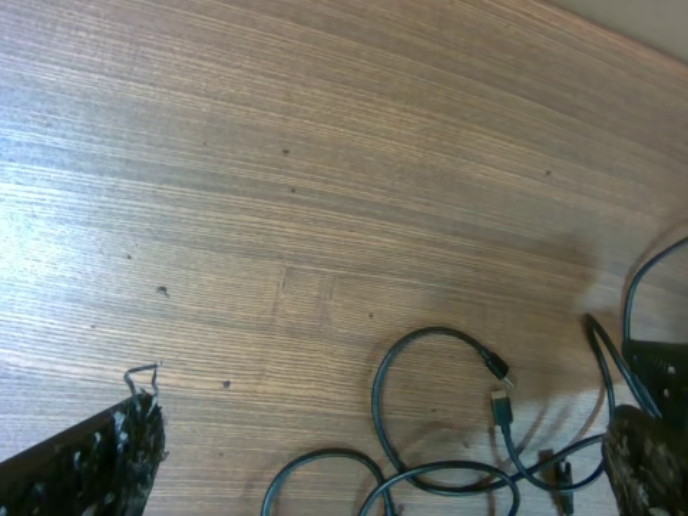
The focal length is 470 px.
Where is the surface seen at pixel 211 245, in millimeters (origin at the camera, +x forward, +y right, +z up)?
(341, -93, 9)

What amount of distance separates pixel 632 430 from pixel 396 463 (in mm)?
308

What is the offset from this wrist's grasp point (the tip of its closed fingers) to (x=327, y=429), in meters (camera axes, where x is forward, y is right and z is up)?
(0.258, -0.021, -0.095)

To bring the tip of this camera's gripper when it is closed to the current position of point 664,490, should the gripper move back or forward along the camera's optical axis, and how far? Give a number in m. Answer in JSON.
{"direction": "back", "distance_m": 0.023}

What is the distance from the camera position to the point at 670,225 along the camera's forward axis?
429 mm

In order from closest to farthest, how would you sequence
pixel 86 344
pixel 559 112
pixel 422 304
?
1. pixel 86 344
2. pixel 422 304
3. pixel 559 112

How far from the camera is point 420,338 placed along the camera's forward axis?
37.1cm

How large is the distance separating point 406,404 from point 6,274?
0.946 feet

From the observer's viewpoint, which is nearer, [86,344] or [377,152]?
[86,344]

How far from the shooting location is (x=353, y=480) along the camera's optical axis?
1.165 ft

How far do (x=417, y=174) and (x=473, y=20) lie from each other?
0.485 feet

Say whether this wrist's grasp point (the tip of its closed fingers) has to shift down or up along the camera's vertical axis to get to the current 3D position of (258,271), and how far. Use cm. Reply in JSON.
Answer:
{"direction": "up", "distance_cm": 2.4}

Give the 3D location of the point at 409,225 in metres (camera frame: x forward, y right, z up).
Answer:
(0.372, 0.053, 0.026)

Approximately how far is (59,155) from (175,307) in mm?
125

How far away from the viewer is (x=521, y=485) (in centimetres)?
38.5

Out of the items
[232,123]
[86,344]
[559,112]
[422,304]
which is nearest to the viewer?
[86,344]

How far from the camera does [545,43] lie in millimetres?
406

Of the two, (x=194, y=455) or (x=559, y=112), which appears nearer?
(x=194, y=455)

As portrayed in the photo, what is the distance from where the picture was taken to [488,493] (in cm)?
37.7

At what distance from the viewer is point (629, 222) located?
0.418 metres

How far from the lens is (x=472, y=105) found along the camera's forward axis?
0.389m

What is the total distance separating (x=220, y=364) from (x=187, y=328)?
1.34 inches

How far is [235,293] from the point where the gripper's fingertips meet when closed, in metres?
0.263

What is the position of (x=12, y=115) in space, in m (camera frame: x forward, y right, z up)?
(0.321, -0.213, 0.092)

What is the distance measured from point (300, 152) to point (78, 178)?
14.9 cm

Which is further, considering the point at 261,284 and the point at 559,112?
the point at 559,112

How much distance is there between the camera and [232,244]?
1.130 ft
